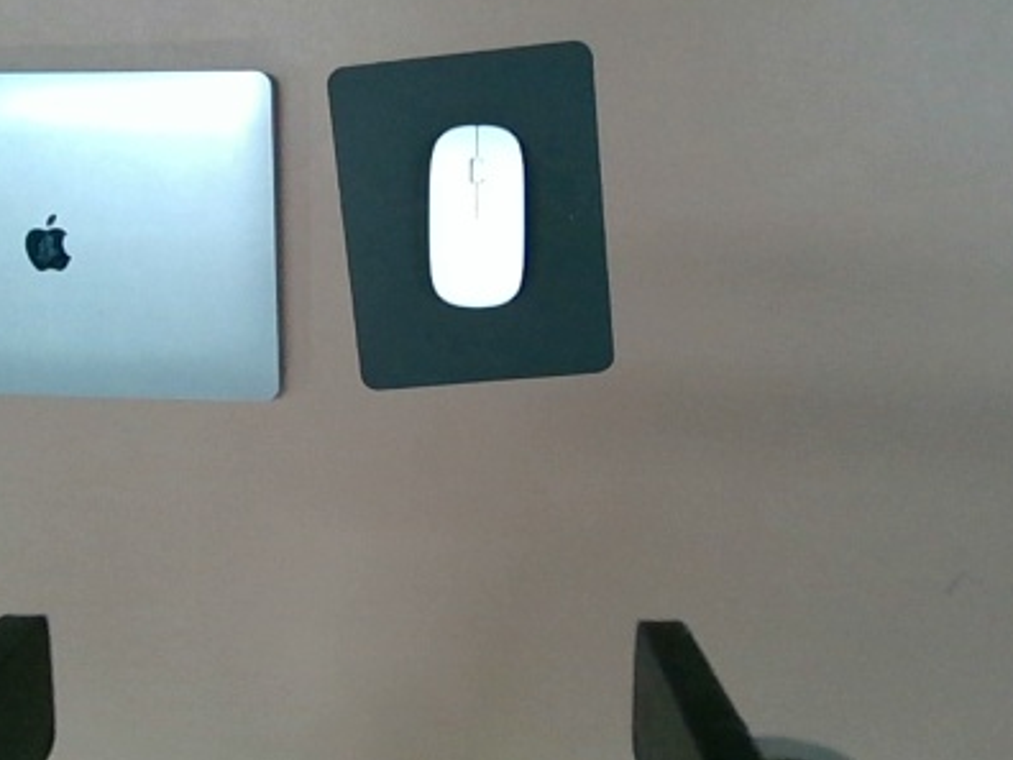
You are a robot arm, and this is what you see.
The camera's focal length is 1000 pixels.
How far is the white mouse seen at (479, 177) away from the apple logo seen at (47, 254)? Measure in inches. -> 11.2 inches
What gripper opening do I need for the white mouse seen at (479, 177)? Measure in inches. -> 2.2 inches
